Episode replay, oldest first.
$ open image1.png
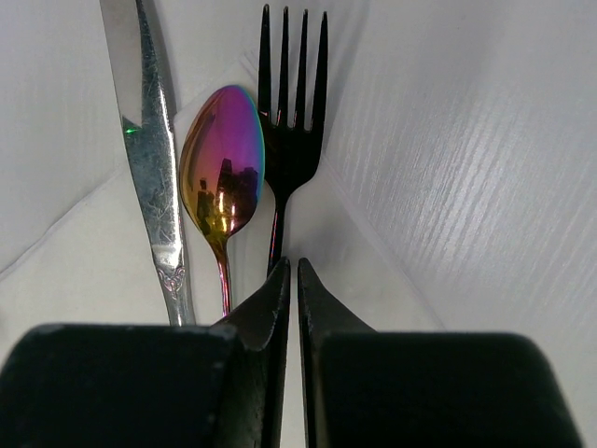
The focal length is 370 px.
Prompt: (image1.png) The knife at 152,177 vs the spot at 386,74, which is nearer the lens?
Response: The spot at 386,74.

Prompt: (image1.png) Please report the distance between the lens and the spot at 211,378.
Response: 35 mm.

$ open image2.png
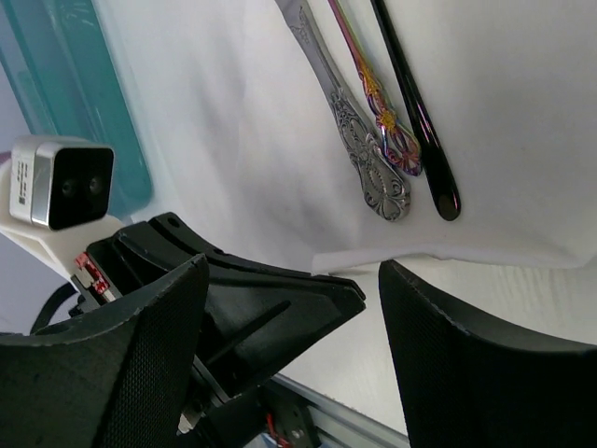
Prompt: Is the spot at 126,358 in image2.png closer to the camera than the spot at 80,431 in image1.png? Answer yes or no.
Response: No.

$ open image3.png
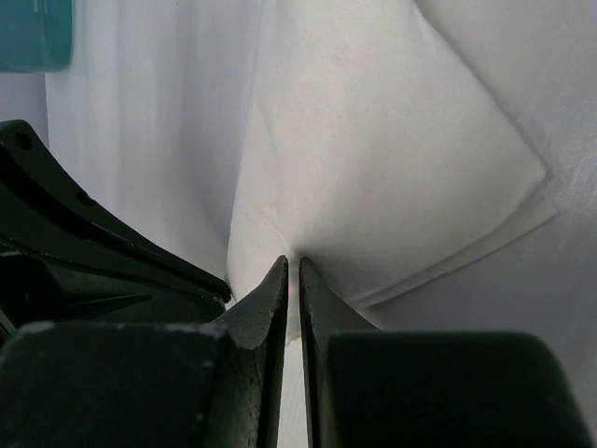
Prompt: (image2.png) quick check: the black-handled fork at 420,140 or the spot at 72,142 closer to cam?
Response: The black-handled fork at 420,140.

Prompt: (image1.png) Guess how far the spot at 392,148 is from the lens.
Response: 127 mm.

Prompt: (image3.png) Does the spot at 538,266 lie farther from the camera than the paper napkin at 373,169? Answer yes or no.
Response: No.

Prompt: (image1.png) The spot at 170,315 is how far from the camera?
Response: 167 mm.

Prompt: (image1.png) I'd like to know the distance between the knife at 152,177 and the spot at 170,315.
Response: 65 mm.

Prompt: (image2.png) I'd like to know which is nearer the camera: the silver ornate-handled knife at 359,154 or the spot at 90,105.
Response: The silver ornate-handled knife at 359,154.

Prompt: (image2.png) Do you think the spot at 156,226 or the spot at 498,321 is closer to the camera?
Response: The spot at 498,321.

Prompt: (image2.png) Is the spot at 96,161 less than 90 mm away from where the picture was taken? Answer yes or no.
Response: No.

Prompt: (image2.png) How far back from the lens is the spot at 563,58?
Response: 108 mm.

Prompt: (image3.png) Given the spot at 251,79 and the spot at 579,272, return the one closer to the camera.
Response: The spot at 579,272.

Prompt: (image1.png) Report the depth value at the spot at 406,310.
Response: 150 mm.

